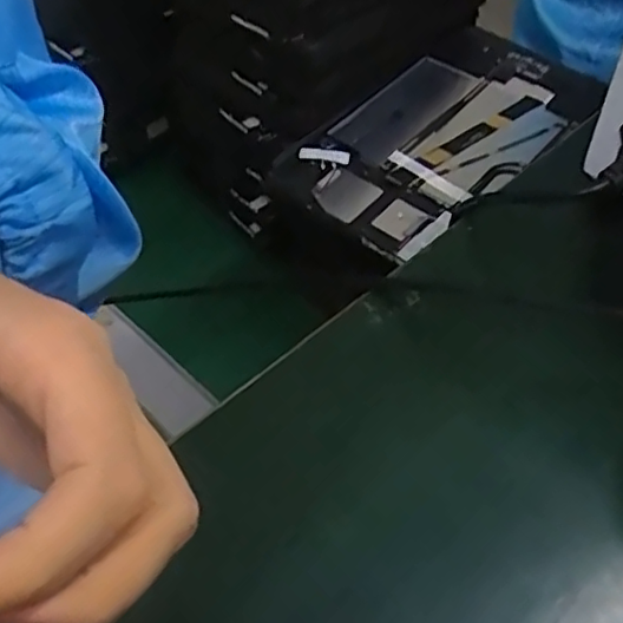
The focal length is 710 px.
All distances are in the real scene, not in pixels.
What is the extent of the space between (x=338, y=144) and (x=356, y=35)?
0.079m

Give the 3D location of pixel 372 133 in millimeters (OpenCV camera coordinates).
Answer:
(44, -130, 516)

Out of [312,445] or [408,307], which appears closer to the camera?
[408,307]

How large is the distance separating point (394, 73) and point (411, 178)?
11.7 cm

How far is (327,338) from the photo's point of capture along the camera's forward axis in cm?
40.2

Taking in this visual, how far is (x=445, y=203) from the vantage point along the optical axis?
18.56 inches

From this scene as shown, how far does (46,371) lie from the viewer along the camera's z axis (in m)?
0.151

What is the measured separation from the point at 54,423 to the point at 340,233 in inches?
13.52

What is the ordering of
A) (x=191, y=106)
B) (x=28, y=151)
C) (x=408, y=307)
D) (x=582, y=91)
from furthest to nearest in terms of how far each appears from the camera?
(x=191, y=106) → (x=582, y=91) → (x=408, y=307) → (x=28, y=151)

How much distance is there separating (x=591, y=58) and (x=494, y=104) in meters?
0.225

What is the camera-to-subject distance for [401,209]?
469 millimetres

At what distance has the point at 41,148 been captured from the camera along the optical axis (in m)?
0.262

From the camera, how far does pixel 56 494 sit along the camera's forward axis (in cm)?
13.4

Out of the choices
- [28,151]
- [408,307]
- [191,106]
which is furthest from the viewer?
[191,106]

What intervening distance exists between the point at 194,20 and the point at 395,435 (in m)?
0.367

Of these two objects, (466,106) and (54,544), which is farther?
(466,106)

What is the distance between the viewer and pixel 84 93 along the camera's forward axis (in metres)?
0.370

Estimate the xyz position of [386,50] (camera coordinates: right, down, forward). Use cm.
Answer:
(5.7, -20.0, 53.7)

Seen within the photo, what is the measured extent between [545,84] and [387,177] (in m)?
0.164

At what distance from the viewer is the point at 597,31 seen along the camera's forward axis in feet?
2.282

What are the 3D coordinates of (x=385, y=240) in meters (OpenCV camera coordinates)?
(0.048, -0.046, 0.456)

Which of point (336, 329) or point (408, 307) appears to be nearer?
point (408, 307)

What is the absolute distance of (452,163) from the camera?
1.621ft
